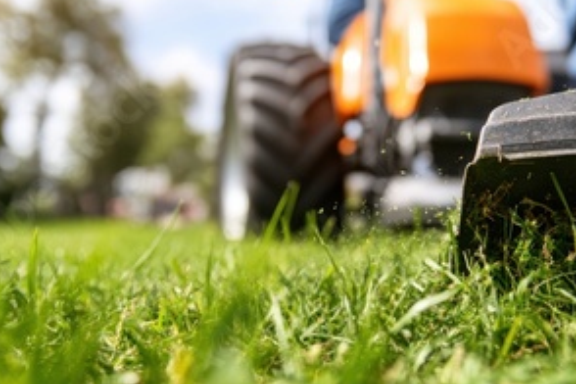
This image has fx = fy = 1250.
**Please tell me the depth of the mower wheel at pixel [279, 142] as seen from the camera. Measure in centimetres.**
It's 293.6 cm away.

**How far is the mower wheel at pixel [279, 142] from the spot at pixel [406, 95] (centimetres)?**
Roughly 66.9 cm in a straight line.

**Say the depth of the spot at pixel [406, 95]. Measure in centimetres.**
232.0 cm or so.

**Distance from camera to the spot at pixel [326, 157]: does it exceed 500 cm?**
no

